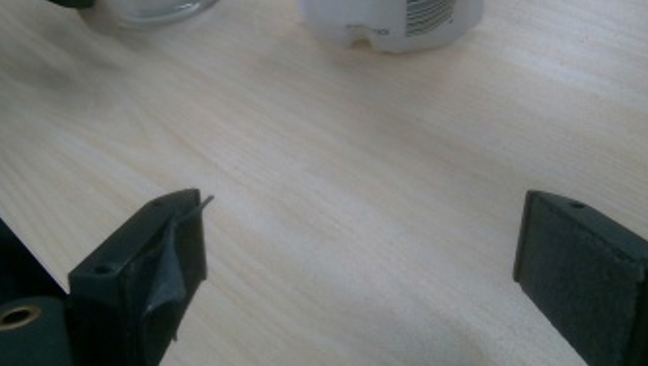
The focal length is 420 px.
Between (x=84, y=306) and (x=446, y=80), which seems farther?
(x=446, y=80)

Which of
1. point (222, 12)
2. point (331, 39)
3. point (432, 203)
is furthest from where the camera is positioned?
point (222, 12)

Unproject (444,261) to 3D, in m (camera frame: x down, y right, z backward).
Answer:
(0.025, 0.039, -0.136)

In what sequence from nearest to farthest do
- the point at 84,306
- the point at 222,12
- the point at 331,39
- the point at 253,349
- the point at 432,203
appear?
the point at 84,306
the point at 253,349
the point at 432,203
the point at 331,39
the point at 222,12

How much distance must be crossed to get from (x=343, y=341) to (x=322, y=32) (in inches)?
5.72

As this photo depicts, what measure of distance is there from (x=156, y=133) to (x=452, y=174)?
5.10 inches

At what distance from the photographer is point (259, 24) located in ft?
0.754

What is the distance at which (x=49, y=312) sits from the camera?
0.060m

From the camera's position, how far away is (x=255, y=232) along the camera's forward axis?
0.153 m

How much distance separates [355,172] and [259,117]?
5.3 centimetres

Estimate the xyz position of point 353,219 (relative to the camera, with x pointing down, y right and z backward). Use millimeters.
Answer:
(13, 10, -150)

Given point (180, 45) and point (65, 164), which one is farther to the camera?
point (180, 45)

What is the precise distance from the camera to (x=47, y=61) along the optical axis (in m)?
0.237

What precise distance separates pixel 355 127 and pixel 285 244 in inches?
2.30

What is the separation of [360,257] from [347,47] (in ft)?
0.367

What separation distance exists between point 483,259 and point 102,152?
164mm

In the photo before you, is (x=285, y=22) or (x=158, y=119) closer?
(x=158, y=119)

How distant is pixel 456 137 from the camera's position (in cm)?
16.5

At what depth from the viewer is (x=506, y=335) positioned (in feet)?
0.395

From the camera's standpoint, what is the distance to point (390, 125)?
17.3cm

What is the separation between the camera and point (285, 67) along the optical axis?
0.674 ft

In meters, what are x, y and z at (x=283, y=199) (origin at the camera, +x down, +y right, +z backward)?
(0.006, -0.015, -0.160)

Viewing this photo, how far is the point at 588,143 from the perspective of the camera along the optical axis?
155mm
